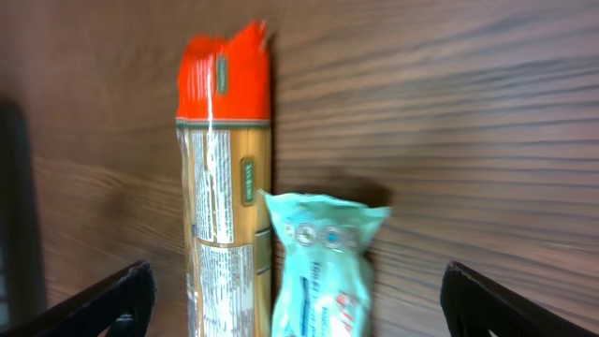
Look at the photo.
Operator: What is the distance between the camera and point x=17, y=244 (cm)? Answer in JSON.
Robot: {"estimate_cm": 39.2}
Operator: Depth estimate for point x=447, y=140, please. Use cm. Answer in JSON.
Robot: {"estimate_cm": 18.0}
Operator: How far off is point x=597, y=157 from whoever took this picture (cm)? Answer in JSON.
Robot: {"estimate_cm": 15.1}
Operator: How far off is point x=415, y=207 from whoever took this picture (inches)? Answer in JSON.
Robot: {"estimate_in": 7.5}
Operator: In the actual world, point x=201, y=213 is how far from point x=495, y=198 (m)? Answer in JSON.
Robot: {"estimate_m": 0.183}
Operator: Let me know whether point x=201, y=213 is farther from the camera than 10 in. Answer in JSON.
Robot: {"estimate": false}
